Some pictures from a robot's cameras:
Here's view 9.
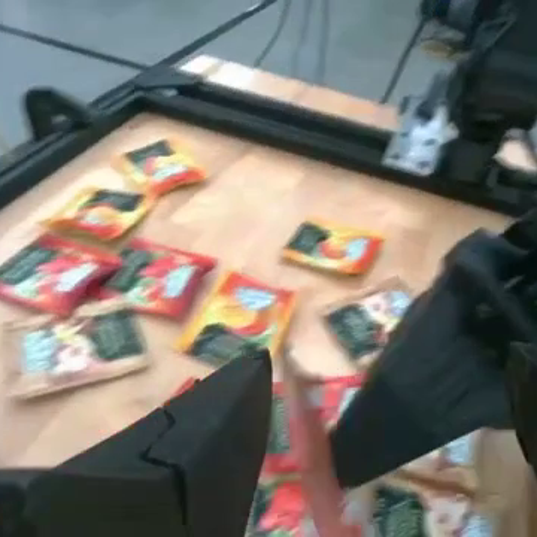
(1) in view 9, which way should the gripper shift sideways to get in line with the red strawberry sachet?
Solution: left
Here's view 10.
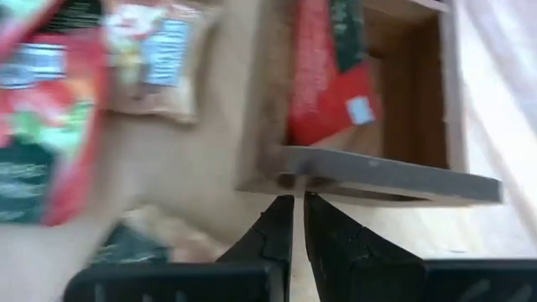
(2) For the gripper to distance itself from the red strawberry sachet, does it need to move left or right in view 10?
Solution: right
